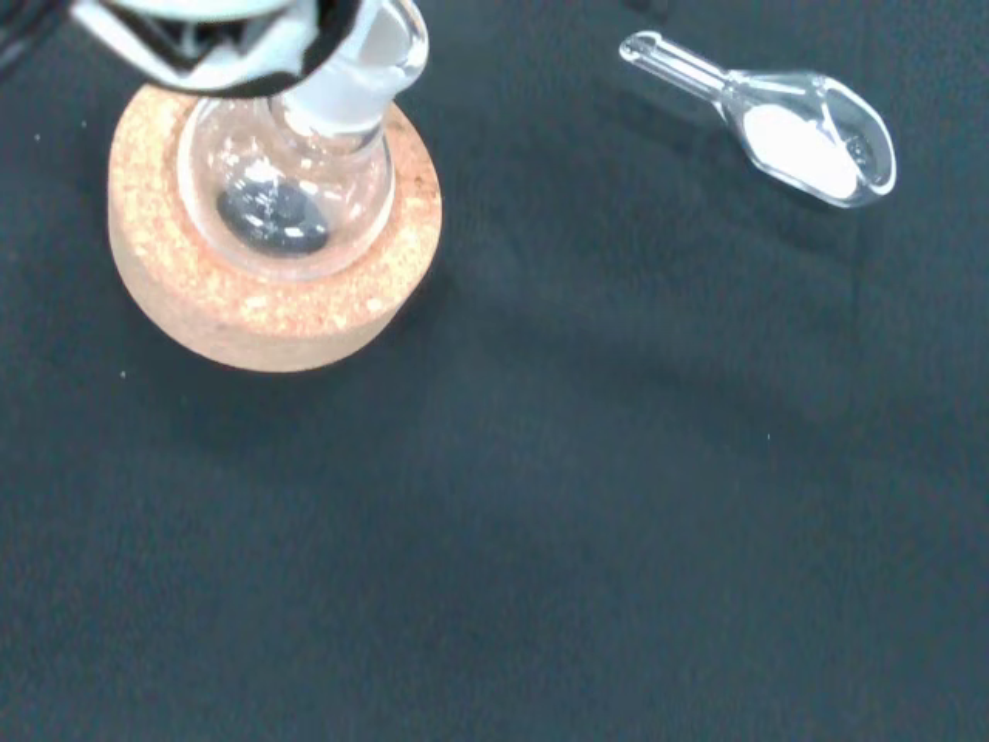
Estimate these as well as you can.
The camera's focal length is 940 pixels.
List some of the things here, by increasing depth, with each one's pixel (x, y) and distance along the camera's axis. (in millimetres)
1. clear glass flask: [295, 184]; 212 mm
2. round cork ring: [226, 314]; 216 mm
3. clear glass scoop: [807, 130]; 329 mm

